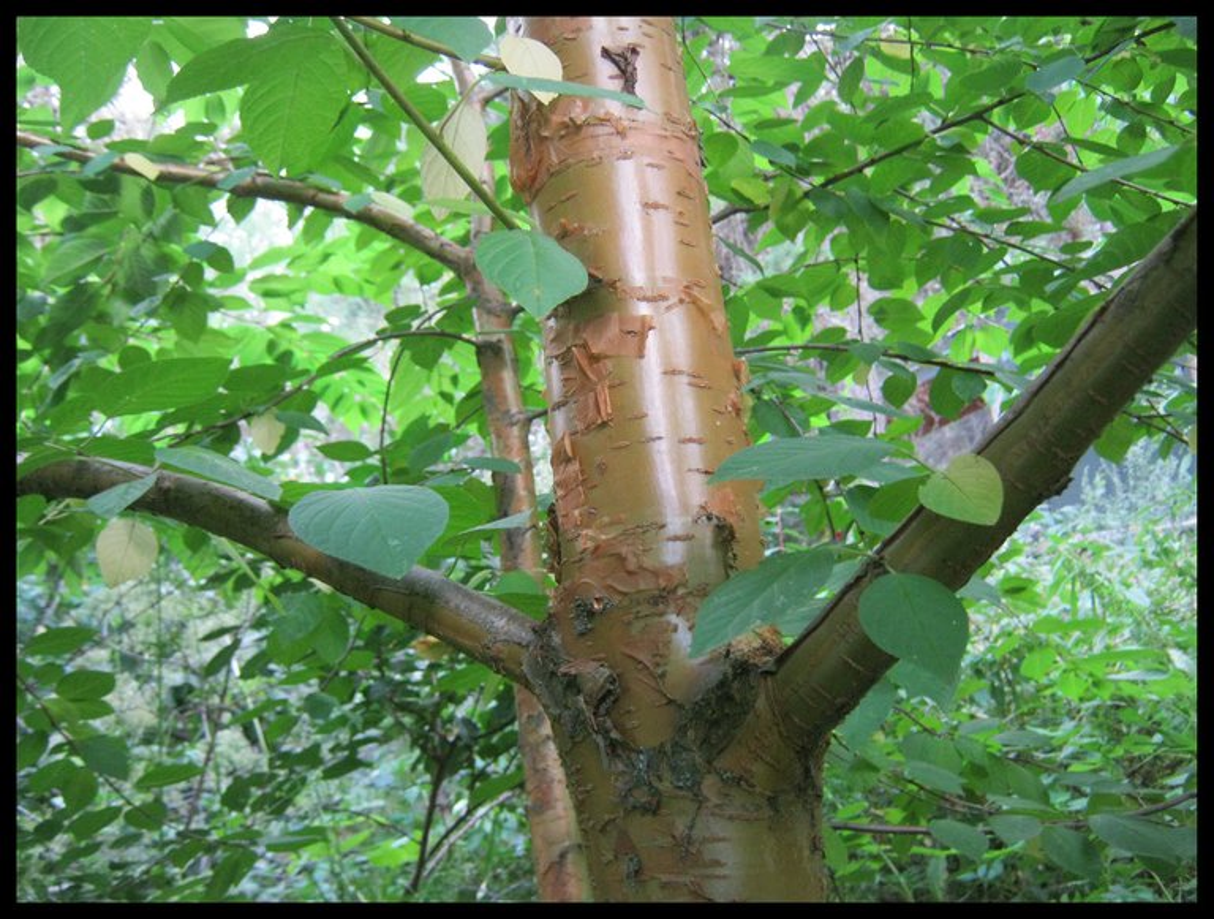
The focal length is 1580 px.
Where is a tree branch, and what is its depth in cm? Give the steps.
Pixel: (1023, 476)
Endpoints: (743, 752), (1194, 211)
Apparent size = √((1194 - 743)² + (752 - 211)²) = 704 px
True size ≈ 52.0 cm
Distance = focal length × true size / apparent size = 1580 × 52.0 / 704 = 116.7 cm
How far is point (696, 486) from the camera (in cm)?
137.8
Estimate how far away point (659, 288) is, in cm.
143.2
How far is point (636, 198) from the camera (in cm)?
145.7
